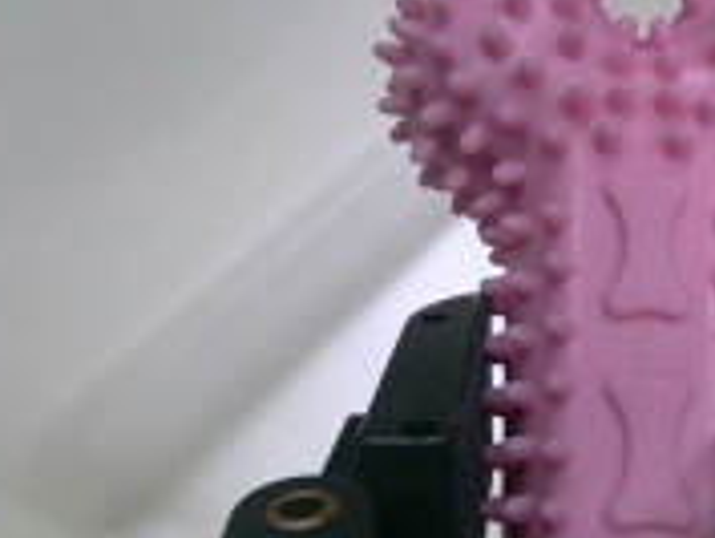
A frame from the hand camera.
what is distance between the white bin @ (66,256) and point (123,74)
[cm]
Around 5.2 cm.

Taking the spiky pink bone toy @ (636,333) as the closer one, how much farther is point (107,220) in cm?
17.1 cm behind.

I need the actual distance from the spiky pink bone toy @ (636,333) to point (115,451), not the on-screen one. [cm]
22.8 cm or so.

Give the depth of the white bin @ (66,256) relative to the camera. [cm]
I'd estimate 24.9 cm.

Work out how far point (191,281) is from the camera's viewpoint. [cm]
I'd say 29.4 cm.

